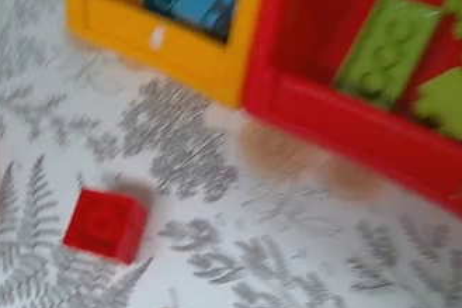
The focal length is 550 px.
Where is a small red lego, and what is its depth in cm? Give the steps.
Position in the image: (107, 224)
Opposite edges: (73, 212), (143, 235)
Span in pixels = sqrt((143 - 73)^2 + (235 - 212)^2) = 74 px
Actual span ≈ 3.7 cm
Depth = focal length * actual span / span in pixels = 550 * 3.7 / 74 = 27.5 cm
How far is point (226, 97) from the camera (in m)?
0.270
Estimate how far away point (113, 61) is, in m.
0.337
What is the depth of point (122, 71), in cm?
33.2
